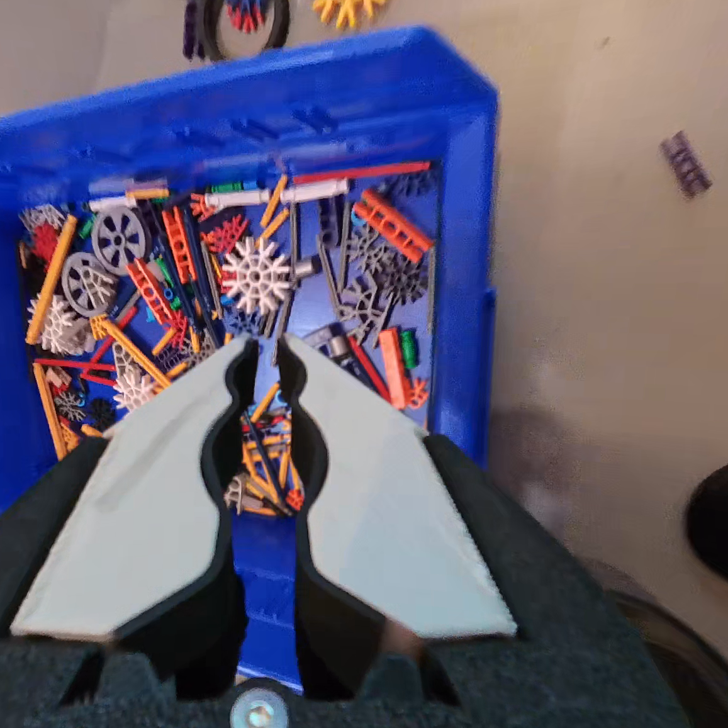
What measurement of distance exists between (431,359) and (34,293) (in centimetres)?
24.8

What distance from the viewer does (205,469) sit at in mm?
83

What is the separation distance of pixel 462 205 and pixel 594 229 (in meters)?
0.069

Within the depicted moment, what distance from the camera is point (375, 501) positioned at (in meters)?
0.082

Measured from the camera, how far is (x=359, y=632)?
0.217ft

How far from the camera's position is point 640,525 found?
0.244 meters

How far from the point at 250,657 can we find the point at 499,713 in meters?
0.177

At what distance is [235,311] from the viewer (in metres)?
0.270

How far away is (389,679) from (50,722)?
0.036 meters

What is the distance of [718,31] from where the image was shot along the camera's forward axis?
206 mm

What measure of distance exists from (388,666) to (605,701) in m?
0.024

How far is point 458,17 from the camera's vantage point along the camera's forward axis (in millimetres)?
222

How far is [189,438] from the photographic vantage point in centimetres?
8.9

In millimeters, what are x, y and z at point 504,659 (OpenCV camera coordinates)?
(16, 35, 62)

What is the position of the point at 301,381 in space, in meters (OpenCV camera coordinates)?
(-0.015, 0.004, 0.114)

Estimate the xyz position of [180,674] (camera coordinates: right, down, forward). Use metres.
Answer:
(-0.073, 0.124, 0.184)

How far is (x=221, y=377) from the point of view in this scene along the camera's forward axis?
109mm
